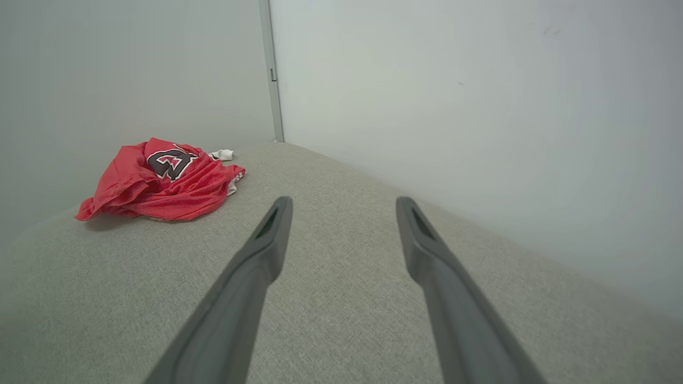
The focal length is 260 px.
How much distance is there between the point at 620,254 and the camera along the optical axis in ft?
1.241

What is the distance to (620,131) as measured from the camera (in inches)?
13.31

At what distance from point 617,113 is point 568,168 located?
9.4 centimetres

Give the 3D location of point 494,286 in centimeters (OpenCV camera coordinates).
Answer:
(16.7, 10.4, 27.6)

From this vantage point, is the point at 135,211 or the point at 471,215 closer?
the point at 135,211

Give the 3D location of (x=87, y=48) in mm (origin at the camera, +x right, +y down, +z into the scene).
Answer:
(-493, -275, 483)

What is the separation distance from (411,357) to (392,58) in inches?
20.52

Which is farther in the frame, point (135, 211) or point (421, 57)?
point (421, 57)

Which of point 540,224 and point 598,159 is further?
point 540,224

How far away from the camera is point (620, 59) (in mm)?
315

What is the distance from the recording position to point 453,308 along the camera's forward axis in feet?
0.213

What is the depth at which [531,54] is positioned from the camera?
379 millimetres

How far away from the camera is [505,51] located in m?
0.401

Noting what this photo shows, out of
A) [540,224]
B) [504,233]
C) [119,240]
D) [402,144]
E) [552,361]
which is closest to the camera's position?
[552,361]

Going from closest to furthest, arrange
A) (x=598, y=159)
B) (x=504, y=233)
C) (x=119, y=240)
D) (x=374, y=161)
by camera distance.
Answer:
1. (x=119, y=240)
2. (x=598, y=159)
3. (x=504, y=233)
4. (x=374, y=161)

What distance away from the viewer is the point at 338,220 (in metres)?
0.355

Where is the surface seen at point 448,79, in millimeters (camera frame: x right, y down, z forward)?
(198, -200, 472)

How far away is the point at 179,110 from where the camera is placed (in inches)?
25.41

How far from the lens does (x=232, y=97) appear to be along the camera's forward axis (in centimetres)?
73.3

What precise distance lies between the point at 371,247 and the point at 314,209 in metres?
0.106

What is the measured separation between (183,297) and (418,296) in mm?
231

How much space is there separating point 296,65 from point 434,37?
0.406 meters

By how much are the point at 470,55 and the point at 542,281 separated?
0.361 metres
